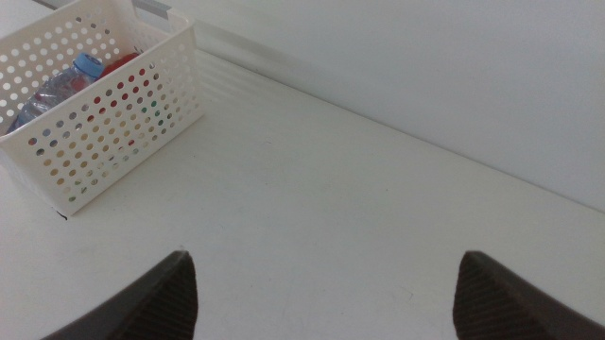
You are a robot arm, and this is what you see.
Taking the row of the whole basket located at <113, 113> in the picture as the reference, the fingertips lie below it.
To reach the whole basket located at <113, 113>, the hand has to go left.
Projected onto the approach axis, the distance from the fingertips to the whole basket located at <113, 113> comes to 38.3 cm.
